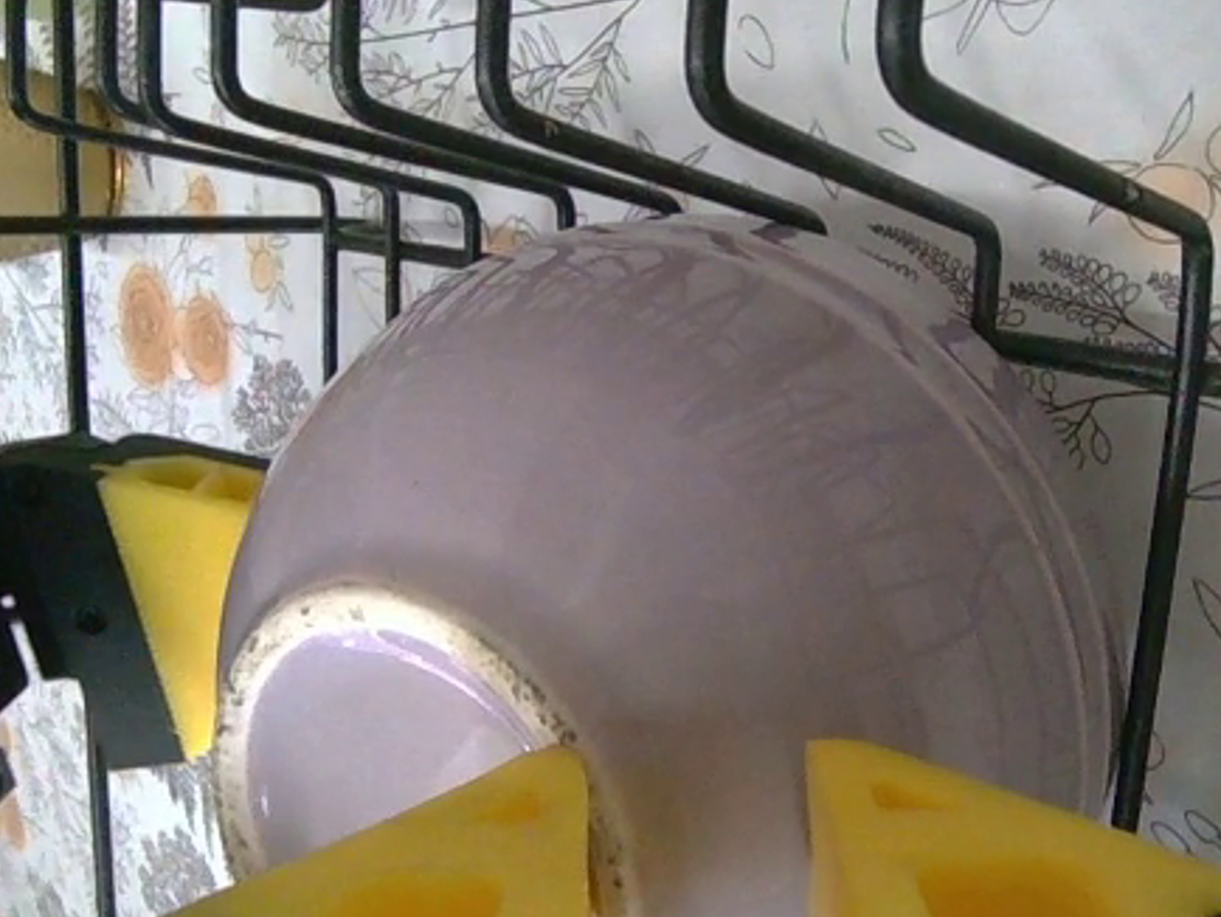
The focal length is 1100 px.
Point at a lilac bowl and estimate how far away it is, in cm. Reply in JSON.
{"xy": [676, 499], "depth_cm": 9.8}
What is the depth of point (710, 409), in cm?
10.3
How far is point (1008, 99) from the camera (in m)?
0.159
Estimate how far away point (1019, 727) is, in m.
0.108
